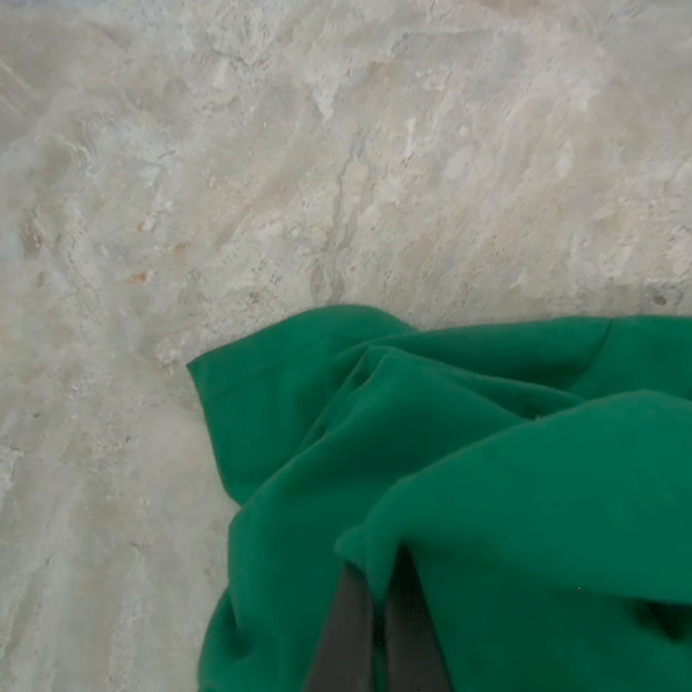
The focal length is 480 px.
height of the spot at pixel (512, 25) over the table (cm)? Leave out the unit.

0.0

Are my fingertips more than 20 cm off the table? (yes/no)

no

